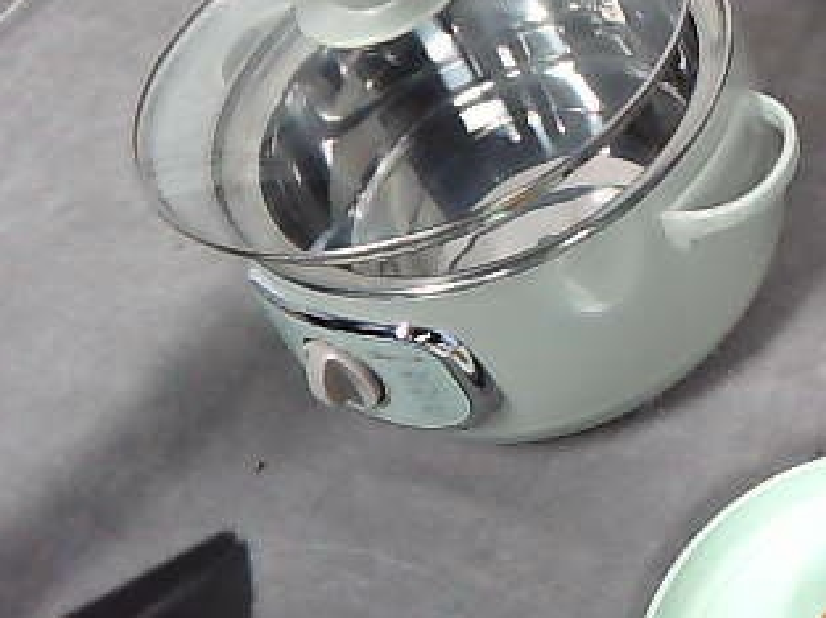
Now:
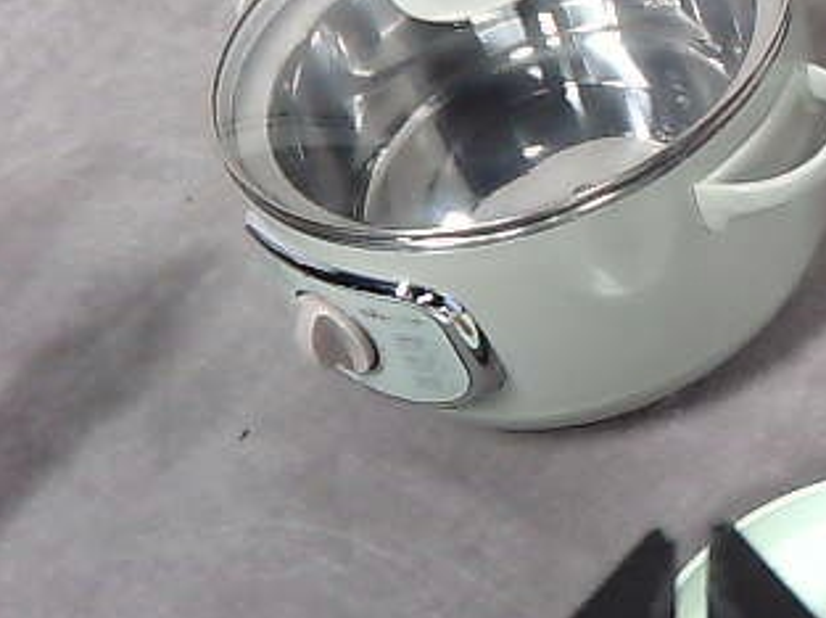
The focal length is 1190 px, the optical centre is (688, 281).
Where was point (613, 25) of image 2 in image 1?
[568, 54]
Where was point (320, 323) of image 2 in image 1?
[329, 366]
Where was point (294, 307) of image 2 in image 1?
[303, 353]
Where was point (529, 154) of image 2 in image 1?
[499, 179]
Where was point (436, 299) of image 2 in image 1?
[434, 337]
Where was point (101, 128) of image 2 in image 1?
[85, 182]
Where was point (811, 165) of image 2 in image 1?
[764, 186]
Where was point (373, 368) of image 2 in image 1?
[380, 401]
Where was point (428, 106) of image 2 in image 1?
[400, 147]
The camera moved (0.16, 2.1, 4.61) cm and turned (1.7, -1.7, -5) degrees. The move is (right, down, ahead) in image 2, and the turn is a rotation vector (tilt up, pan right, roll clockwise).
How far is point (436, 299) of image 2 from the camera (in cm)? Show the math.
Match in image 1: (434, 337)
Lens distortion: small
With the camera's turn undone = (434, 337) rotated by (-1.7, 1.7, 5) degrees = (465, 351)
Disparity in y = 351 - 299 = 52 px
Pixels from centre = 351 - 281 = 70 px
Depth = (focal length * move down - pixels from centre * move ahead) / disparity = (1190 * 2.1 - 70 * 4.61) / 52 = (2499 - 322.7) / 52 = 2176.3 / 52 = 41.9 cm
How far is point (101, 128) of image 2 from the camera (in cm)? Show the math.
Match in image 1: (85, 182)
Lens distortion: small
With the camera's turn undone = (85, 182) rotated by (-1.7, 1.7, 5) degrees = (139, 169)
Disparity in y = 169 - 128 = 41 px
Pixels from centre = 169 - 281 = -112 px
Depth = (focal length * move down - pixels from centre * move ahead) / disparity = (1190 * 2.1 - (-112) * 4.61) / 41 = (2499 - (-516.32)) / 41 = 3015.32 / 41 = 73.5 cm
